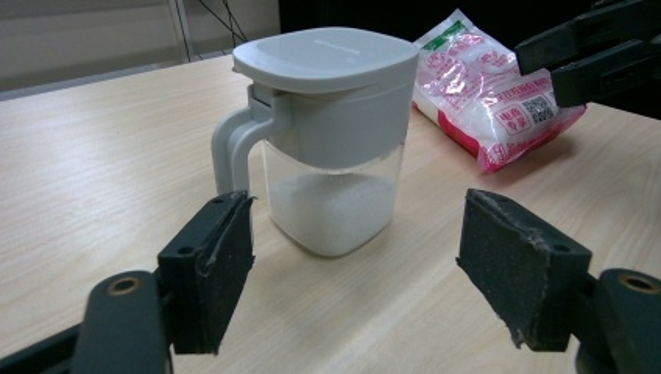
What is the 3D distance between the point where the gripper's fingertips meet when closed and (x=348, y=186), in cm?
6.5

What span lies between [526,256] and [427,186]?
20.0 cm

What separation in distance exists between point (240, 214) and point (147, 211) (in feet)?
0.60

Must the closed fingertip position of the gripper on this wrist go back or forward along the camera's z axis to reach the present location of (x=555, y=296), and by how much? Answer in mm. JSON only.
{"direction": "back", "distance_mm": 47}

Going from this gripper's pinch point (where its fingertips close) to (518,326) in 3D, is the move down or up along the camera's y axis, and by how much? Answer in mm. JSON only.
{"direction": "down", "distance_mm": 23}

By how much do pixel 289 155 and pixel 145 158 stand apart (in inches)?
7.38

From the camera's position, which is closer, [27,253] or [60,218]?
[27,253]

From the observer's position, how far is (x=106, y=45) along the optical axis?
1391 millimetres

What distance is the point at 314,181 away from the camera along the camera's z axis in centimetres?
17.6

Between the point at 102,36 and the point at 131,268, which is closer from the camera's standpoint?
the point at 131,268

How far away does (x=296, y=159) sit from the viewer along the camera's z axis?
0.553 feet

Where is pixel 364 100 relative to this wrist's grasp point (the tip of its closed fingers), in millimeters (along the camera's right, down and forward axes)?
(5, -46, 35)

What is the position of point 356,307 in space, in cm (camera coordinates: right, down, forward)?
(1.3, 6.4, 17.9)

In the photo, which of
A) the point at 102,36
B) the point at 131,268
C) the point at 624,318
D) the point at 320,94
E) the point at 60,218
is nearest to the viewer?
the point at 624,318

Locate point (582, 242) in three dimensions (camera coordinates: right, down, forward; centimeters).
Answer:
(16.6, 3.6, 22.1)

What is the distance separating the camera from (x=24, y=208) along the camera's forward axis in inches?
9.41

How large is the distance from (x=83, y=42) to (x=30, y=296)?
1563 mm

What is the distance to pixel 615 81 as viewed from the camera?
0.18 metres

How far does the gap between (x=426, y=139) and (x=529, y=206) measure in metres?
0.11

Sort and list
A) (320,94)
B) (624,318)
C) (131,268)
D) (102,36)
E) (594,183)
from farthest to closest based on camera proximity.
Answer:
(102,36)
(594,183)
(131,268)
(320,94)
(624,318)

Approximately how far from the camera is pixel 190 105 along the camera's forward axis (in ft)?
1.27

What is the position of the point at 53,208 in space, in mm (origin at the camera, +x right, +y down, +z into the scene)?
(-198, 15, 240)

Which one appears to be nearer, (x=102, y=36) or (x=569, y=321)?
(x=569, y=321)

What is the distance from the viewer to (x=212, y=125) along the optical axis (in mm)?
346

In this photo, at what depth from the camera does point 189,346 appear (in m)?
0.07

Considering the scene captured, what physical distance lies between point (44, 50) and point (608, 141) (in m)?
1.74

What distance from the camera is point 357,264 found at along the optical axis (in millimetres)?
203
